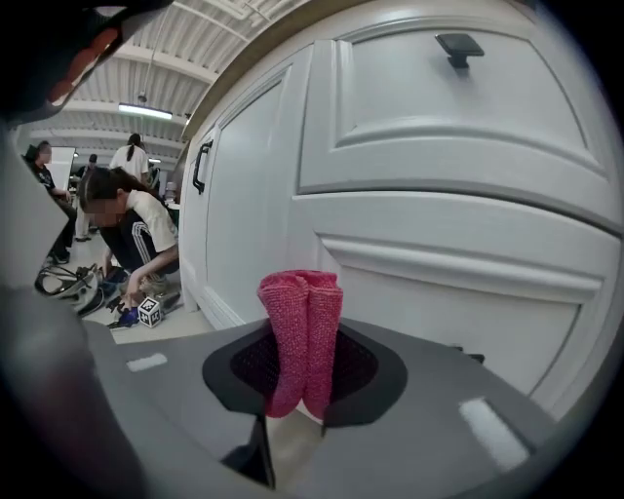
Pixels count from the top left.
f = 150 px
(1) Compare the depth of the white panelled sink cabinet near <439, 244> and point <304, 214>. Which is farther?
Solution: Point <304, 214>
(2) Does the camera see point <220, 190> from a shorter distance than the folded pink knitted cloth near <300, 336>? Yes or no?
Solution: No
(3) Find which of point <232, 170> and point <424, 183> lies farther from the camera.
Solution: Point <232, 170>
(4) What's the distance to point <313, 250> from the camera position? (Unit: cm)
Solution: 11.3cm
